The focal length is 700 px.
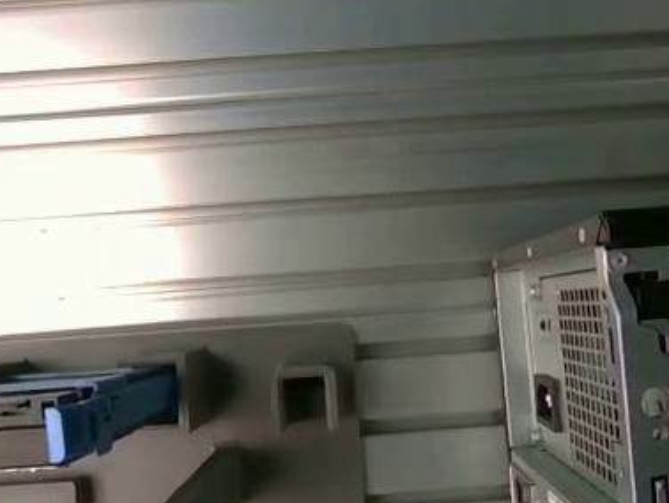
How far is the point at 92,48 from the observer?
38.9cm

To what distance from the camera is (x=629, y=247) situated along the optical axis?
8.04 inches

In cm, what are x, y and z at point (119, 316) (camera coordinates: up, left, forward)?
(-3.5, 11.4, 37.8)

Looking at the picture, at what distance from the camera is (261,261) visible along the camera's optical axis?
0.377 m

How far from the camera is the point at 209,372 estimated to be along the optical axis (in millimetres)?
367

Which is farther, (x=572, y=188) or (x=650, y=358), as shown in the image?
(x=572, y=188)

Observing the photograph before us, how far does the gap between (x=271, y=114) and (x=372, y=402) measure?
164 mm

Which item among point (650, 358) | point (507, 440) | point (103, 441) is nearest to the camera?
point (650, 358)

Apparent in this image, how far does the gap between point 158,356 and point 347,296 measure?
0.337ft

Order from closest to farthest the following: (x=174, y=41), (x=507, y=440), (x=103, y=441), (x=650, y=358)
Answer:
(x=650, y=358), (x=103, y=441), (x=507, y=440), (x=174, y=41)

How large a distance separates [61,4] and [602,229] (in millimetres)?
322

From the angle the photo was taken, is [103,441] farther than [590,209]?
No

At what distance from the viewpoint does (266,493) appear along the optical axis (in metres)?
0.362

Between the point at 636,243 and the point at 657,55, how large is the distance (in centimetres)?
22.3

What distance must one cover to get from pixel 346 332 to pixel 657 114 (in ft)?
0.682

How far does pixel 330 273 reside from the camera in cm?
37.5

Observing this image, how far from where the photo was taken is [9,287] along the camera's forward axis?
381 millimetres

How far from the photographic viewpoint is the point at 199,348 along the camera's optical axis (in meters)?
0.370

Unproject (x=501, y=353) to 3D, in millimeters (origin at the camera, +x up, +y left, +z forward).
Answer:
(-54, -88, 362)

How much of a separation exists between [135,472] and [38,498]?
0.159ft

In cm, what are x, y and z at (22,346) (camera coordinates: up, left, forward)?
(-5.0, 16.4, 37.4)

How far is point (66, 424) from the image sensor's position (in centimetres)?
21.1

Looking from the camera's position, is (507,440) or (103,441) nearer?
(103,441)
